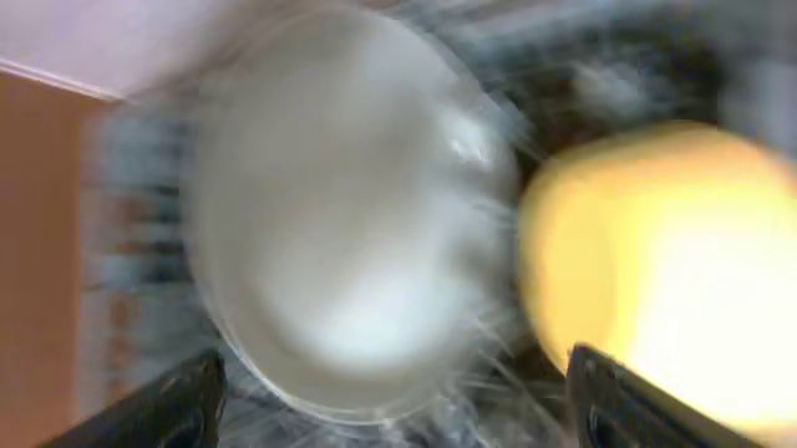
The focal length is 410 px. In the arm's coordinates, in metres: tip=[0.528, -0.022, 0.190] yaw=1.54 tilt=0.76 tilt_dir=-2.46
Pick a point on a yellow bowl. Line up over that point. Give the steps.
Yellow bowl: at (674, 260)
Where the gripper would land: (523, 316)
Gap right in the image ≈ 0.058 m
Gap up in the image ≈ 0.026 m
Image right, in the arm's axes = (cos(yaw), sin(yaw)) = (cos(1.54), sin(1.54)) = (0.031, 1.000)
Image up, in the arm's axes = (-sin(yaw), cos(yaw)) = (-1.000, 0.031)
Move = gap right × image right + gap up × image up = 0.058 × (0.031, 1.000) + 0.026 × (-1.000, 0.031) = (-0.024, 0.059) m
New position = tip + move = (0.528, -0.022) + (-0.024, 0.059) = (0.504, 0.037) m
Distance to move = √((-0.024)² + 0.059²) = 0.064 m
Already lined up (within 0.02 m)? 0.064 ≥ 0.02, so no
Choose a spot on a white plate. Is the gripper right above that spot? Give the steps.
White plate: at (349, 237)
Where the gripper would land: (523, 316)
Gap right in the image ≈ -0.114 m
Gap up in the image ≈ 0.041 m
Image right, in the arm's axes = (cos(yaw), sin(yaw)) = (cos(1.54), sin(1.54)) = (0.031, 1.000)
Image up, in the arm's axes = (-sin(yaw), cos(yaw)) = (-1.000, 0.031)
Move = gap right × image right + gap up × image up = -0.114 × (0.031, 1.000) + 0.041 × (-1.000, 0.031) = (-0.045, -0.113) m
New position = tip + move = (0.528, -0.022) + (-0.045, -0.113) = (0.483, -0.135) m
Distance to move = √((-0.045)² + (-0.113)²) = 0.122 m
Lined up (within 0.02 m)? 0.122 ≥ 0.02, so no
